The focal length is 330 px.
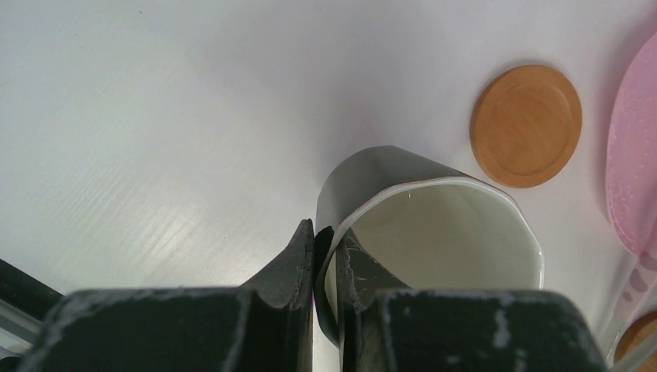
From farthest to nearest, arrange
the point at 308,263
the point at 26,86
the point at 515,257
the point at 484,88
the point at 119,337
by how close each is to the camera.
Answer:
the point at 484,88, the point at 26,86, the point at 515,257, the point at 308,263, the point at 119,337

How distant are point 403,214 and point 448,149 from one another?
7.5 centimetres

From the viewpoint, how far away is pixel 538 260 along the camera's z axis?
13.7 centimetres

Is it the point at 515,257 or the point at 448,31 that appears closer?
the point at 515,257

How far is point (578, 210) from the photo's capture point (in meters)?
0.271

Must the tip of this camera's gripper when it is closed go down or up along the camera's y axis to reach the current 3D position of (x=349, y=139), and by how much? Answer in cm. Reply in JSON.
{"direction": "up", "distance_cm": 5.1}

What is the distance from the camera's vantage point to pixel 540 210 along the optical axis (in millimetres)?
265

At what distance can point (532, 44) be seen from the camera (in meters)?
0.238

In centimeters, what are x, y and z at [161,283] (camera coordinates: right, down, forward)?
(-11.5, 6.6, 22.7)

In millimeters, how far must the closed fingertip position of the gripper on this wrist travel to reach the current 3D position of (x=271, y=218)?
91

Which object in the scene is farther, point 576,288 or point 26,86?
point 576,288

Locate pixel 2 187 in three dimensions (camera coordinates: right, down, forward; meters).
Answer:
(-0.198, 0.000, 0.200)

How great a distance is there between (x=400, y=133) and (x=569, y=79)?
0.138 metres

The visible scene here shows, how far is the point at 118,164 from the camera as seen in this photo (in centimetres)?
20.8

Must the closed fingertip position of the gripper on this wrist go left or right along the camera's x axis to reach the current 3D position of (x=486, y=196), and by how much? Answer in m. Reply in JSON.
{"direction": "right", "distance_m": 0.073}

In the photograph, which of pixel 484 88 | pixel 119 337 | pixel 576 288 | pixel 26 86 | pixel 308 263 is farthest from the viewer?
pixel 576 288

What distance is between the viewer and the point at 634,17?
0.247m

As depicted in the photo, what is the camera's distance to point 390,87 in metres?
0.228

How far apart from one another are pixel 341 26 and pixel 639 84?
226mm

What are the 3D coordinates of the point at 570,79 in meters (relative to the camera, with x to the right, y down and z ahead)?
(0.181, -0.081, 0.248)

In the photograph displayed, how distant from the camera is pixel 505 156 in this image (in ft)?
0.805

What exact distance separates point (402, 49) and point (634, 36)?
184 millimetres

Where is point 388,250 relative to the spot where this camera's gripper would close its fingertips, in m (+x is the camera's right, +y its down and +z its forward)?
(0.035, 0.019, 0.042)

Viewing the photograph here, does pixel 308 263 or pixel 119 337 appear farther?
pixel 308 263

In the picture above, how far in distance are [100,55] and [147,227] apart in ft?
0.356

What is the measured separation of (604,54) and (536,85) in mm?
64

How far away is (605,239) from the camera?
0.923 feet
